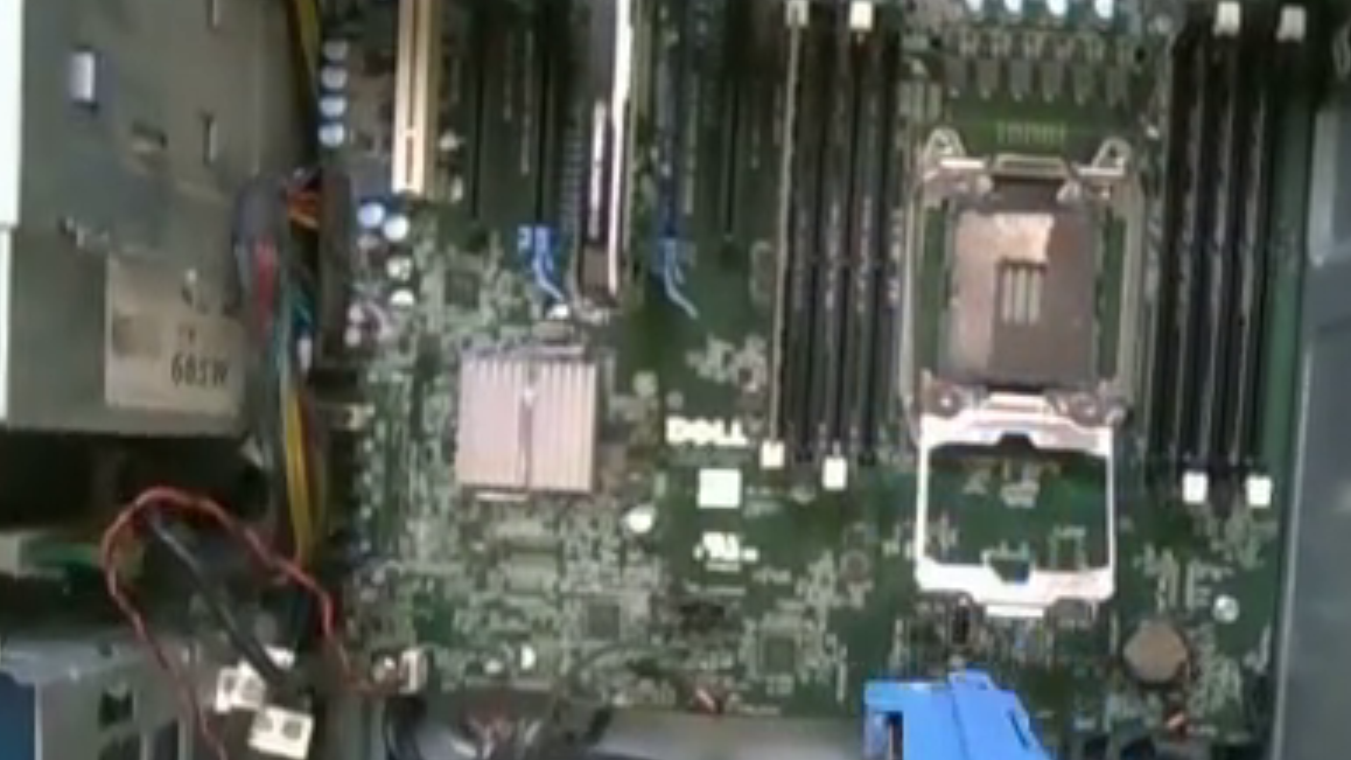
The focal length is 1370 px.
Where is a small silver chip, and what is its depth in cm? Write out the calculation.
Pixel: (523, 401)
Opposite edges: (526, 351), (526, 492)
Apparent span = 492 − 351 = 141 px
Real span ≈ 4.5 cm
Depth = focal length × real span ÷ apparent span = 1370 × 4.5 ÷ 141 = 43.7 cm
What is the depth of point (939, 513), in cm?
45.2
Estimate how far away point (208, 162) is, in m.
0.386
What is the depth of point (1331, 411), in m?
0.418
